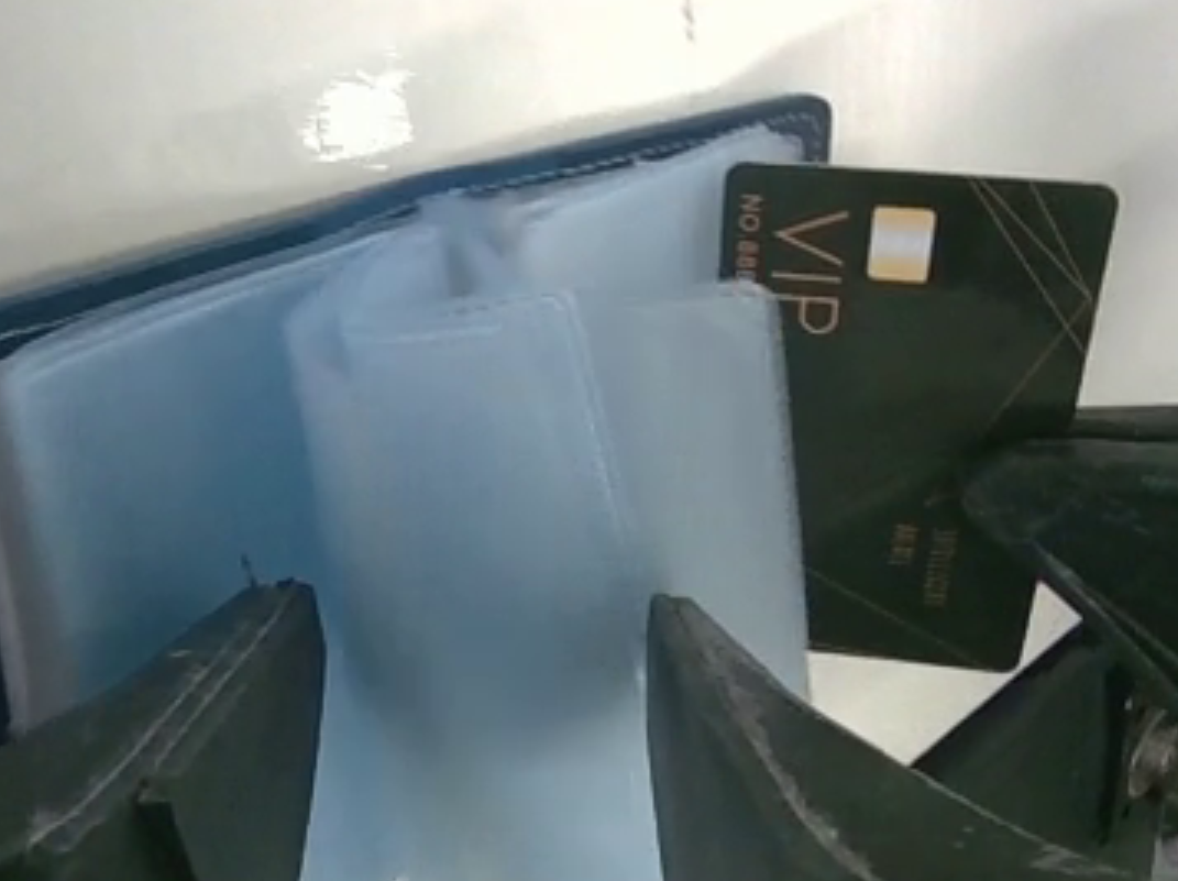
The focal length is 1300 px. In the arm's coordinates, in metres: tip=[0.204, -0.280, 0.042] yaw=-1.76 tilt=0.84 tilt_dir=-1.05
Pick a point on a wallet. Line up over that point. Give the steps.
Wallet: at (476, 404)
Spot straight below the gripper: (407, 563)
Error right in the picture ~ 0.006 m
Error up in the picture ~ 0.021 m
Picture right, in the arm's axes = (cos(yaw), sin(yaw)) = (cos(-1.76), sin(-1.76)) = (-0.188, -0.982)
Picture up, in the arm's axes = (-sin(yaw), cos(yaw)) = (0.982, -0.188)
Move = error right * picture right + error up * picture up = 0.006 * (-0.188, -0.982) + 0.021 * (0.982, -0.188) = (0.019, -0.010) m
Target = tip + move = (0.204, -0.280) + (0.019, -0.010) = (0.223, -0.290) m
Distance to move = sqrt(0.019**2 + (-0.010)**2) = 0.021 m
Lined up before the move (within 0.02 m)? 0.021 >= 0.02, so no
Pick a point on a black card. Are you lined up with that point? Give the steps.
Black card: at (938, 292)
Spot straight below the gripper: (407, 563)
Error right in the picture ~ 0.084 m
Error up in the picture ~ 0.023 m
Picture right, in the arm's axes = (cos(yaw), sin(yaw)) = (cos(-1.76), sin(-1.76)) = (-0.188, -0.982)
Picture up, in the arm's axes = (-sin(yaw), cos(yaw)) = (0.982, -0.188)
Move = error right * picture right + error up * picture up = 0.084 * (-0.188, -0.982) + 0.023 * (0.982, -0.188) = (0.007, -0.087) m
Target = tip + move = (0.204, -0.280) + (0.007, -0.087) = (0.211, -0.367) m
Distance to move = sqrt(0.007**2 + (-0.087)**2) = 0.087 m
Lined up (within 0.02 m)? 0.087 >= 0.02, so no
